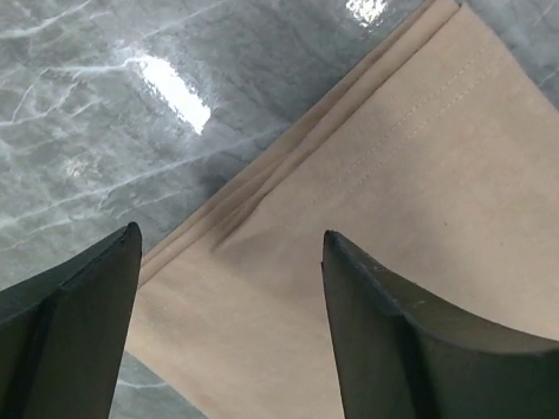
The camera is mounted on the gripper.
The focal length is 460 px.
For the fingertips to be even with the tan cloth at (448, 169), the arm must advance 3.8cm.
The side-to-side move that centers the gripper on the tan cloth is 8.3cm to the right.
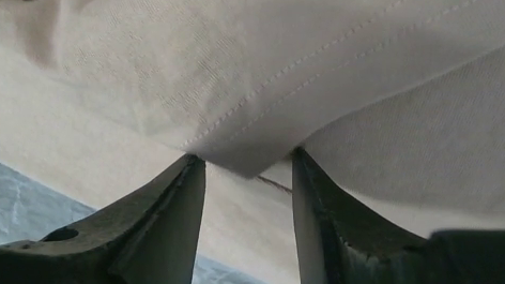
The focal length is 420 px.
The side-to-side move that centers the gripper on the cloth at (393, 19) is 3.9cm to the right.
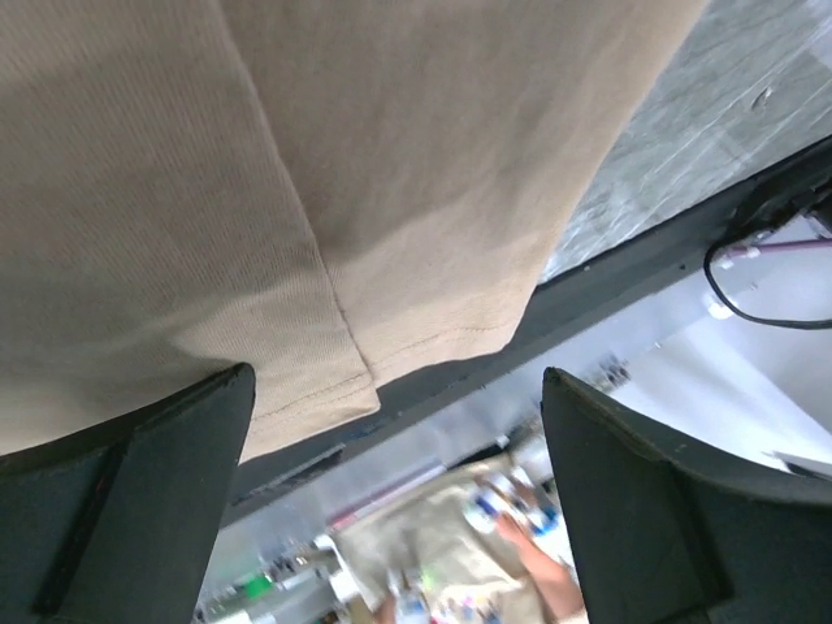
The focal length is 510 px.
The side-to-side move that centers the gripper on the tan cloth at (319, 191) is 1.4cm to the left.
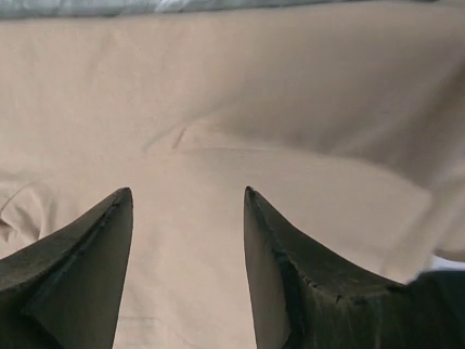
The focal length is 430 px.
The side-to-side move that centers the gripper on the tan cloth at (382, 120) is 7.7cm to the right.
